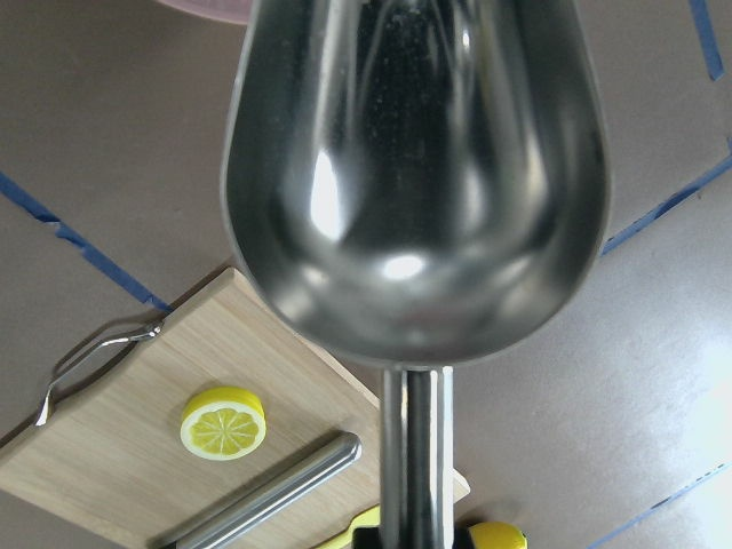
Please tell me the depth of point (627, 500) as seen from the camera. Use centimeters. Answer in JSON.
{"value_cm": 61.1}
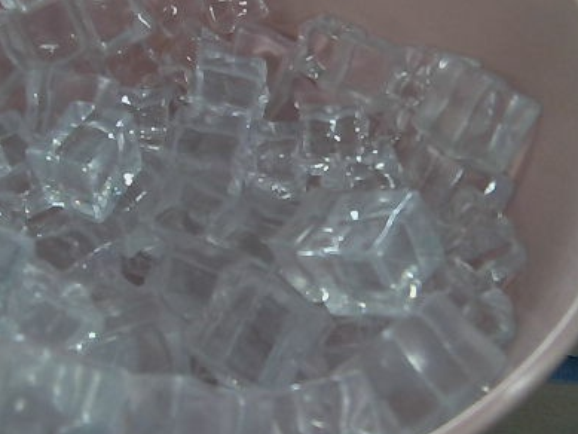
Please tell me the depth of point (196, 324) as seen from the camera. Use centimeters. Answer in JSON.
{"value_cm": 16.1}
